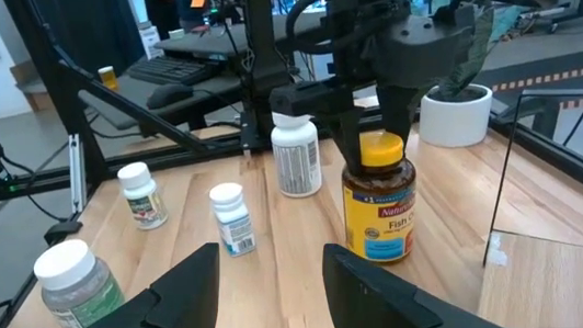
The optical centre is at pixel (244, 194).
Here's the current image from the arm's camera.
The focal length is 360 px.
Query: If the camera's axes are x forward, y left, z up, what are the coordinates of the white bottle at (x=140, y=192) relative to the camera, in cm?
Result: (51.0, 14.6, 0.4)
